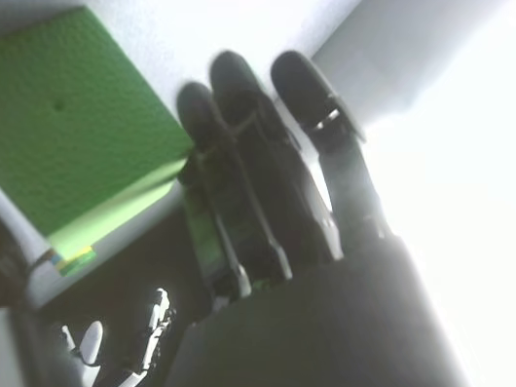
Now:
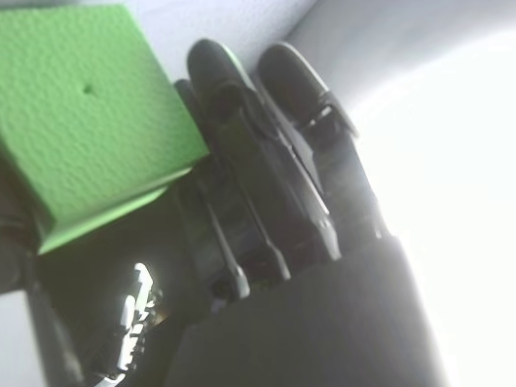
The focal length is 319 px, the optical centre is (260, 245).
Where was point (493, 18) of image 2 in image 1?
[374, 114]
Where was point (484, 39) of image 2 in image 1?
[372, 125]
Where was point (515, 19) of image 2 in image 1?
[386, 114]
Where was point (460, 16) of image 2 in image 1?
[356, 113]
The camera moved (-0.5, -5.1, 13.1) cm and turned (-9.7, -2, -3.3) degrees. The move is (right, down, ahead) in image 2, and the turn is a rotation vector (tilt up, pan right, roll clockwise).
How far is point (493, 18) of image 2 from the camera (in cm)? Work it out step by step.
In image 1: (374, 114)
Lens distortion: too large to triangulate
Estimated depth ≈ 22.8 cm
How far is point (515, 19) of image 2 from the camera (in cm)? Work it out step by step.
In image 1: (386, 114)
Lens distortion: too large to triangulate
Estimated depth ≈ 22.1 cm
